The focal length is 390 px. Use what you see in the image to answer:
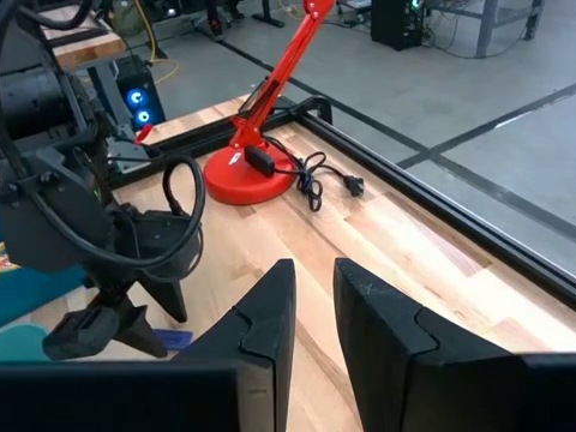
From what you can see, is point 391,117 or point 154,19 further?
point 154,19

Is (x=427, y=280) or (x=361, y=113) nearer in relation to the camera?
(x=427, y=280)

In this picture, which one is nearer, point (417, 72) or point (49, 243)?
point (49, 243)

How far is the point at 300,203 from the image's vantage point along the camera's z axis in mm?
563

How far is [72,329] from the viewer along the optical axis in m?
0.29

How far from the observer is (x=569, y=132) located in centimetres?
216.0

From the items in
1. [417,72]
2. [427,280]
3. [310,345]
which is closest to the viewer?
[310,345]

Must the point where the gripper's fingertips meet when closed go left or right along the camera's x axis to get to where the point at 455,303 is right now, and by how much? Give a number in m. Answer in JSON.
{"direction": "right", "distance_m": 0.164}

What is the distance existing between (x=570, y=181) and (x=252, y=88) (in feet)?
7.49

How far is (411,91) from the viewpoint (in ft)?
9.13

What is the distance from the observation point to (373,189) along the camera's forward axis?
56.8cm

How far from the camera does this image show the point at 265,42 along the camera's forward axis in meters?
4.12

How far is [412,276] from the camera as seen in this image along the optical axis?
0.44m

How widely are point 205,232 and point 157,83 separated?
344.0cm

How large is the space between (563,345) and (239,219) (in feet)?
1.28

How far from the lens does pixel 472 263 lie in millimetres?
443

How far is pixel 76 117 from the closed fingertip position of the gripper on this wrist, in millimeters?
262

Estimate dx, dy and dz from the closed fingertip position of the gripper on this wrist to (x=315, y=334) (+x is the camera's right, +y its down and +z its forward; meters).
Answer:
(0.018, 0.102, 0.288)

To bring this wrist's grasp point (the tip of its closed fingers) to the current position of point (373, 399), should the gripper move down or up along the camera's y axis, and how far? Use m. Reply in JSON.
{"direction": "down", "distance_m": 0.019}

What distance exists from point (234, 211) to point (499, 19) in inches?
132.66

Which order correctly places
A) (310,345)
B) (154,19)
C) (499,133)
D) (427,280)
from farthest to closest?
(154,19) → (499,133) → (427,280) → (310,345)

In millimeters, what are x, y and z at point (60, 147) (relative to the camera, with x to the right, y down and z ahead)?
(-161, -49, 273)

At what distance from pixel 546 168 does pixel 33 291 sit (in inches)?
86.71

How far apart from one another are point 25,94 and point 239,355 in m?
0.30

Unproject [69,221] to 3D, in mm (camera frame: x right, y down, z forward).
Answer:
(-141, 3, 249)

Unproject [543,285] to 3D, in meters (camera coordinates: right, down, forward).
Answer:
(0.264, 0.072, 0.407)

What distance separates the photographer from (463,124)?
236.4cm
